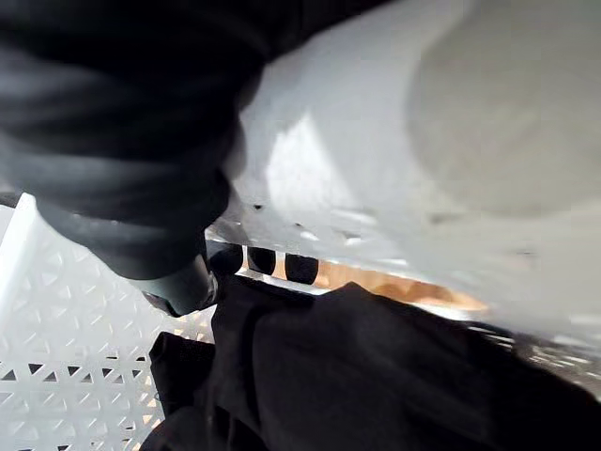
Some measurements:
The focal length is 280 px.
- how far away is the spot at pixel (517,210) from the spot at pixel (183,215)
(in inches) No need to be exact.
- Approximately 2 inches.
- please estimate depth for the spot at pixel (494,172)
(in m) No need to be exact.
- Depth: 0.04 meters.
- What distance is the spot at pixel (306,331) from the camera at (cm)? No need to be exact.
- The spot at pixel (306,331) sits about 11 centimeters away.
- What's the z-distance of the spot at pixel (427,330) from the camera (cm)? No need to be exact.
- About 10 centimeters.
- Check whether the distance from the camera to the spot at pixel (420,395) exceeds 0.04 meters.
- Yes
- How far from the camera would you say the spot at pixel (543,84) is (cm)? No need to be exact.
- 3 centimeters.
